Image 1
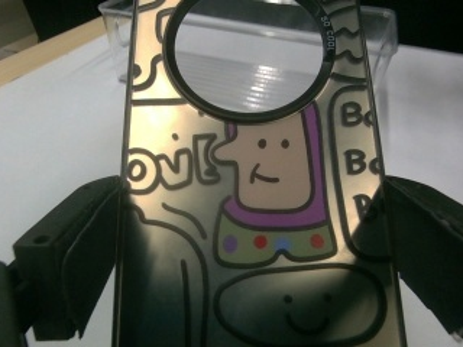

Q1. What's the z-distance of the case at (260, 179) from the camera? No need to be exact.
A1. 9 centimetres.

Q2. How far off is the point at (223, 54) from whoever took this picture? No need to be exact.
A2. 27 centimetres.

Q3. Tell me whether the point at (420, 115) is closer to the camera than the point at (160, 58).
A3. No.

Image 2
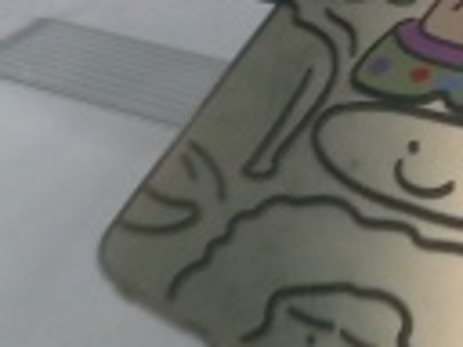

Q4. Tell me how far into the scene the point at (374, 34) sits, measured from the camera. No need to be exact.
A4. 18 centimetres.

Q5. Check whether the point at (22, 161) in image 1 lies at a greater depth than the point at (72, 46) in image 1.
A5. No.

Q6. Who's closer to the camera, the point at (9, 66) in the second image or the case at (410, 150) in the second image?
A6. The case at (410, 150) in the second image.

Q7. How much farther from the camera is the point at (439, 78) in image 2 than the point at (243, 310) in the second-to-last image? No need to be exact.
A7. 9 centimetres.

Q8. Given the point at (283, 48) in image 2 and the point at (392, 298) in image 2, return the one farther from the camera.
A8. The point at (283, 48) in image 2.

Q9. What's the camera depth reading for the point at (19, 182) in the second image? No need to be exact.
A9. 32 centimetres.

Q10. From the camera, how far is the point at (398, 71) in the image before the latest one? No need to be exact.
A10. 36 centimetres.

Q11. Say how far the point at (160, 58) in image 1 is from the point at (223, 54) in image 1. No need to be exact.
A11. 19 centimetres.

